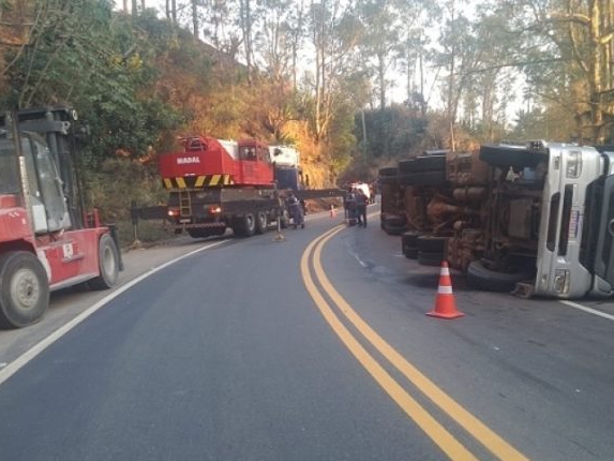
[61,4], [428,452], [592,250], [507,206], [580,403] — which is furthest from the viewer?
[61,4]

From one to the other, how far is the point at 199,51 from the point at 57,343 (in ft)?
97.6

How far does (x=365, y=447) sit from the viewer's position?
4.30 metres

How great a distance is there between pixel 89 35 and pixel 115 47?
4.35 metres

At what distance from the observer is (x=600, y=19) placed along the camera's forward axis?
2647 centimetres

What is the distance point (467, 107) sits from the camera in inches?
2630

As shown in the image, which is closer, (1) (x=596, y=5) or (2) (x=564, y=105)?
(1) (x=596, y=5)

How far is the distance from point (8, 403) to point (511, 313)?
19.2 ft

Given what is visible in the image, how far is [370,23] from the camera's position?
50.2 m

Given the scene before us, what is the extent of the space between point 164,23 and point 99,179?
1300 cm

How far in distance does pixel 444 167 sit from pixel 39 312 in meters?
7.53

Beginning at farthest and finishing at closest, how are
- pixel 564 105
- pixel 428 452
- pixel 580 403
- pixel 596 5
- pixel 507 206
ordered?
pixel 564 105
pixel 596 5
pixel 507 206
pixel 580 403
pixel 428 452

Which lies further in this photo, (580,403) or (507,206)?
(507,206)

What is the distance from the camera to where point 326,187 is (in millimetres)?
51260

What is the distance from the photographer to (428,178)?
12.9m

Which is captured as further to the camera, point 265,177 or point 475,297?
point 265,177

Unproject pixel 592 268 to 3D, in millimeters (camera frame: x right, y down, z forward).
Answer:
(3847, 513, 9089)

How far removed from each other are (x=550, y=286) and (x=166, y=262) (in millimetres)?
9482

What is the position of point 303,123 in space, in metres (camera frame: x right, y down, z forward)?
(-0.22, -7.78, 49.78)

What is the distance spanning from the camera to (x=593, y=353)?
6.50 meters

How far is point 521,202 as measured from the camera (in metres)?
10.2

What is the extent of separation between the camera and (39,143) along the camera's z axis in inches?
406

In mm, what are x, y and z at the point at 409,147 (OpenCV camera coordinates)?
(10249, -8270, 67591)
